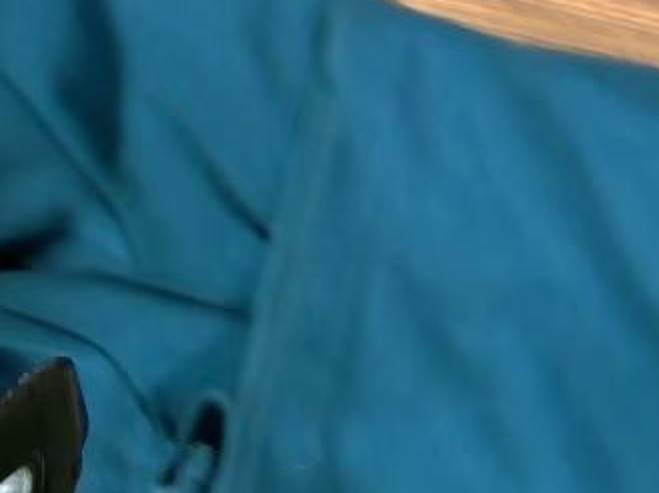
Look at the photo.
How far the fingers are from the blue fabric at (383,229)? Use inches. Roughly is fine. Answer: 5 in
